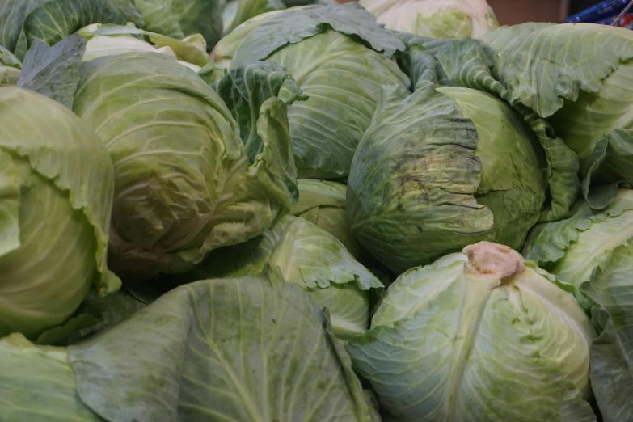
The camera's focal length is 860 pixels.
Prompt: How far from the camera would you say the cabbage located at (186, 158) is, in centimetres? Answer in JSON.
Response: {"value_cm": 68.8}

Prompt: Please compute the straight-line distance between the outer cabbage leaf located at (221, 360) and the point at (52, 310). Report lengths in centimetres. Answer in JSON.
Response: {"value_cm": 13.0}

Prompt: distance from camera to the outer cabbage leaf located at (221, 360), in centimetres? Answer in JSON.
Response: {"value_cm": 65.0}

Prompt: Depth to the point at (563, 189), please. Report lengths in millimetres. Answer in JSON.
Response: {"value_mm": 911}

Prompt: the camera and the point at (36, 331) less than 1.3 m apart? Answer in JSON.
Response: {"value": true}

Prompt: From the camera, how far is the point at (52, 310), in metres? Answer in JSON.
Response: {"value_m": 0.613}

